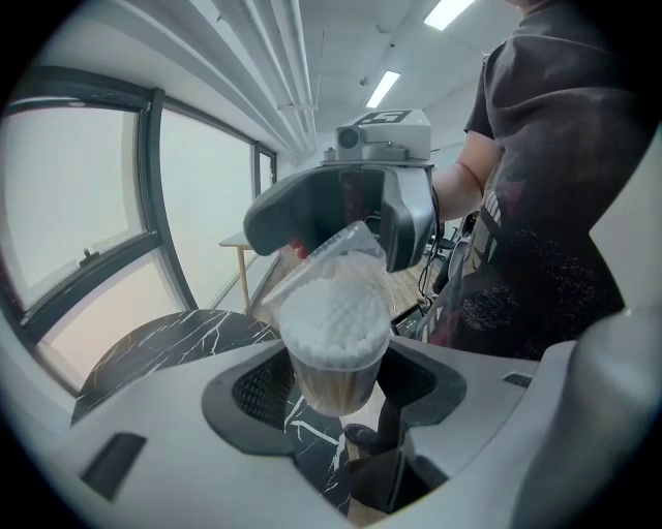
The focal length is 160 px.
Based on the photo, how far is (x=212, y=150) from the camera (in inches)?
42.00

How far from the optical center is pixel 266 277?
198.6 centimetres

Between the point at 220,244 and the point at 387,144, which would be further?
the point at 220,244

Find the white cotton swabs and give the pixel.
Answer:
(336, 311)

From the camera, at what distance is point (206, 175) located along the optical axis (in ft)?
3.507

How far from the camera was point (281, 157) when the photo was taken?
271.7cm

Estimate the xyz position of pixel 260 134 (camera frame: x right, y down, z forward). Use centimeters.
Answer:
(-90.9, -160.5, 154.0)

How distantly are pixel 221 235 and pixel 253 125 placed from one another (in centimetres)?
121.8

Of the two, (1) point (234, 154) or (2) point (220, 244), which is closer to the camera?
(2) point (220, 244)

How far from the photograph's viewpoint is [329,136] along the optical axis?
3.246 metres

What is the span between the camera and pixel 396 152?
0.104 metres

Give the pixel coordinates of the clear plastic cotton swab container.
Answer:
[333,365]

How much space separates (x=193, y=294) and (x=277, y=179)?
270.7 cm

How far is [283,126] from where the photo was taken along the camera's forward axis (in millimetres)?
1798

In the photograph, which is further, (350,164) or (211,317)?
(211,317)

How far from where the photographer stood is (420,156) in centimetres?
10.6

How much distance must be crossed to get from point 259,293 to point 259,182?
1.664 metres

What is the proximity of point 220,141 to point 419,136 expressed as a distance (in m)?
1.955

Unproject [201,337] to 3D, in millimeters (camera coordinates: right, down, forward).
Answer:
(-401, 231, 367)
